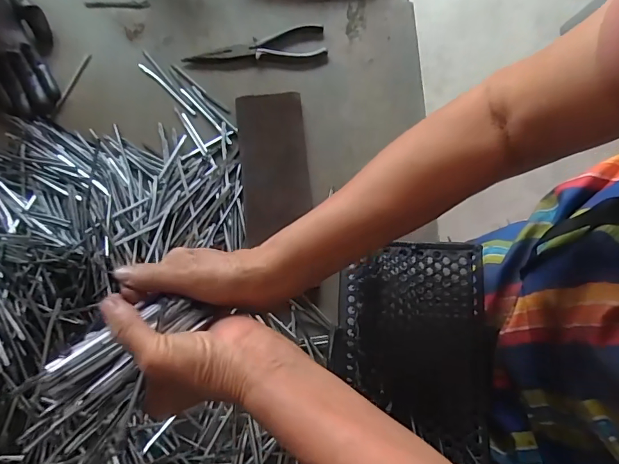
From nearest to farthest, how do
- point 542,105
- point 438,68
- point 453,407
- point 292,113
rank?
point 542,105
point 453,407
point 292,113
point 438,68

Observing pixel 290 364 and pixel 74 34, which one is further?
pixel 74 34

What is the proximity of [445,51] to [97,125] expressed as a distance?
914 mm

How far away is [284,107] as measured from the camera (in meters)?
0.558

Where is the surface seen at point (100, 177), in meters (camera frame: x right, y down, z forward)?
(-0.266, -0.068, 0.562)

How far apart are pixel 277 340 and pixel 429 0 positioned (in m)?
1.134

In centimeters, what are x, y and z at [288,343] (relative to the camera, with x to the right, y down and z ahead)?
(-1.5, 8.2, 31.1)

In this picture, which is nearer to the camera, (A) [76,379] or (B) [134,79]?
(A) [76,379]

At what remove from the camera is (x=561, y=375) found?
14.99 inches

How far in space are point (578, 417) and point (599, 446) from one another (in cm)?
2.7

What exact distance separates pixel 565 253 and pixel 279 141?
1.139 feet

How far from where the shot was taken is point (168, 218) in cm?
53.4

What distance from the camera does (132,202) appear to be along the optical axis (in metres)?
0.542

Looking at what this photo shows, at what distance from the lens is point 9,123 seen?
0.599 m

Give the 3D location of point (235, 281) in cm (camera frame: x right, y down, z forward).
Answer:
(-5.5, 3.7, 32.1)

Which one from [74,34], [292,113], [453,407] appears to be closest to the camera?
[453,407]

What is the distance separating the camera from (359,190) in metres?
0.328

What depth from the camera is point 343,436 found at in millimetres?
267

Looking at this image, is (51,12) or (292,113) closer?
(292,113)

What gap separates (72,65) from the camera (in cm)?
61.3

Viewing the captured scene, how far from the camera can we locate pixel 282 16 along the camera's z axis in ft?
1.957

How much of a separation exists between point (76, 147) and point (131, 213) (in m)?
0.130

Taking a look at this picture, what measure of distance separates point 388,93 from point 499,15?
2.690 feet
